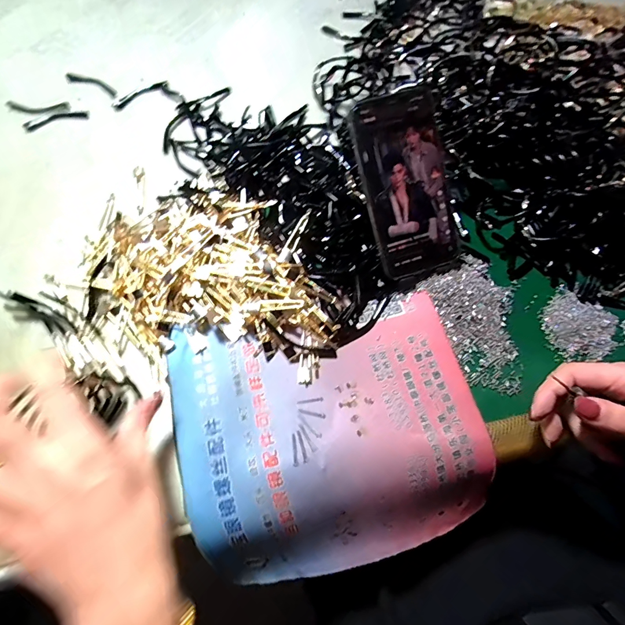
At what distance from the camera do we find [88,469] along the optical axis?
8.61 inches

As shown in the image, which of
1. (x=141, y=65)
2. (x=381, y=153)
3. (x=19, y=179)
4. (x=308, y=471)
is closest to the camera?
(x=308, y=471)

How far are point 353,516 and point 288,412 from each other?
103mm

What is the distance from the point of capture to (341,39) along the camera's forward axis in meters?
0.516

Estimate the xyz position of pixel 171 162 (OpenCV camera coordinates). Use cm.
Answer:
(-16.0, -17.1, 43.9)

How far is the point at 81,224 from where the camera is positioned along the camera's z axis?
407 mm

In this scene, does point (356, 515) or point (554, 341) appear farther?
point (554, 341)

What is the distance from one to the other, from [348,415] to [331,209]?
20.0 centimetres

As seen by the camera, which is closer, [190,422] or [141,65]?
[190,422]

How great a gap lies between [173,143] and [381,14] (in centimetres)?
35.1

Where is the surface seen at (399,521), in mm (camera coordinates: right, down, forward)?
(76, 184, 340)

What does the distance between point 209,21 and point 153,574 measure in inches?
25.46

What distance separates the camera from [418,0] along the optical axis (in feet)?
1.773

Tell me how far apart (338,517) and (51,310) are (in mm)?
320

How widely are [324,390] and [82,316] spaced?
238mm

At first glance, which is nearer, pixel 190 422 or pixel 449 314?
pixel 190 422

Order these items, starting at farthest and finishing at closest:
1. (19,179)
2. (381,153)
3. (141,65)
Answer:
1. (141,65)
2. (19,179)
3. (381,153)

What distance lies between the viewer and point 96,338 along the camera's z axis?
0.354 meters

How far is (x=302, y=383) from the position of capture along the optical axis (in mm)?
341

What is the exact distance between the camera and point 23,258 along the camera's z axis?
1.296 feet

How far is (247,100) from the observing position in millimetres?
471

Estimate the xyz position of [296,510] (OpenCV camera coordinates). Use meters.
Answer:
(-0.013, 0.160, 0.312)

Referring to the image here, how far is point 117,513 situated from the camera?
0.720 ft
